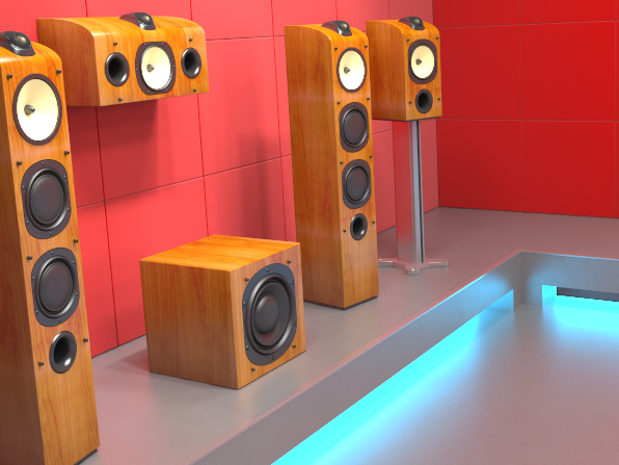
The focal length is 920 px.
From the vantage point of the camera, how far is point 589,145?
15.2 ft

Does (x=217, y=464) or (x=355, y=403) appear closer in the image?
(x=217, y=464)

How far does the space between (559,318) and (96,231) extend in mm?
2016

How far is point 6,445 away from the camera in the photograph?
224 centimetres

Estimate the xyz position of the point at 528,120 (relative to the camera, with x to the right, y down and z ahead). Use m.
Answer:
(1.16, -0.59, 4.79)

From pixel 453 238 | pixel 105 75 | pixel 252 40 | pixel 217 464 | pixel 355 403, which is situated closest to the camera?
pixel 217 464

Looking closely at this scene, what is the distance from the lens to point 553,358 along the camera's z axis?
349cm

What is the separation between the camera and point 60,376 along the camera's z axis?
224 cm

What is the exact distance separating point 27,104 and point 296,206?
4.85 feet

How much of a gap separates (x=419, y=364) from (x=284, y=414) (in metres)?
1.03

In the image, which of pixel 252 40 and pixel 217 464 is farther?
pixel 252 40

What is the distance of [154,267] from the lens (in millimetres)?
2814

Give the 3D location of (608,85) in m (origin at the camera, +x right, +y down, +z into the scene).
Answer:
(1.50, -0.73, 4.51)

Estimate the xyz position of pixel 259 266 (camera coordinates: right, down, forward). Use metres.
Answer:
(-0.15, 0.10, 2.77)

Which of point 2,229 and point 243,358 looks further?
point 243,358

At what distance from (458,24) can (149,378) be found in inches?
113

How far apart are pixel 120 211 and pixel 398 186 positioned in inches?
50.5

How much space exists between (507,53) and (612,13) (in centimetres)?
58

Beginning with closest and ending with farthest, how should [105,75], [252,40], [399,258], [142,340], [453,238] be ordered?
[105,75] < [142,340] < [252,40] < [399,258] < [453,238]

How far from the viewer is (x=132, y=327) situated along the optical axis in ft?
10.6

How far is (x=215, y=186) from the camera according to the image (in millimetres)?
3531

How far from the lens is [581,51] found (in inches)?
179

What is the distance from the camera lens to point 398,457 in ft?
9.16
